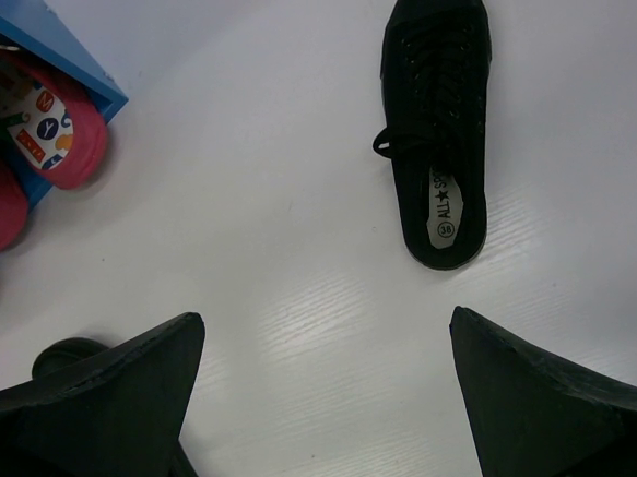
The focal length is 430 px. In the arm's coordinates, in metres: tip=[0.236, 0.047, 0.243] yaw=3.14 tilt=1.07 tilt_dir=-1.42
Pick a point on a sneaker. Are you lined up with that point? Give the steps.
Sneaker: at (56, 126)
Where the gripper would land if lowered straight down: (409, 331)
Gap right in the picture ≈ -0.324 m
Gap up in the picture ≈ 0.202 m
Picture right, in the arm's axes = (cos(yaw), sin(yaw)) = (cos(3.14), sin(3.14)) = (-1.000, 0.002)
Picture up, in the arm's axes = (-sin(yaw), cos(yaw)) = (-0.002, -1.000)
Move = gap right · picture right + gap up · picture up = -0.324 · (-1.000, 0.002) + 0.202 · (-0.002, -1.000) = (0.324, -0.203) m
Goal = tip + move = (0.236, 0.047) + (0.324, -0.203) = (0.560, -0.156) m
Length of the move = √(0.324² + (-0.203)²) = 0.382 m
Lined up (within 0.02 m)? 0.382 ≥ 0.02, so no
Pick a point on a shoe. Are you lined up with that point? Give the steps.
Shoe: at (437, 46)
Where the gripper would land if lowered straight down: (409, 331)
Gap right in the picture ≈ 0.039 m
Gap up in the picture ≈ 0.211 m
Picture right, in the arm's axes = (cos(yaw), sin(yaw)) = (cos(3.14), sin(3.14)) = (-1.000, 0.002)
Picture up, in the arm's axes = (-sin(yaw), cos(yaw)) = (-0.002, -1.000)
Move = gap right · picture right + gap up · picture up = 0.039 · (-1.000, 0.002) + 0.211 · (-0.002, -1.000) = (-0.039, -0.211) m
Goal = tip + move = (0.236, 0.047) + (-0.039, -0.211) = (0.197, -0.164) m
Length of the move = √((-0.039)² + (-0.211)²) = 0.215 m
Lined up (within 0.02 m)? 0.215 ≥ 0.02, so no
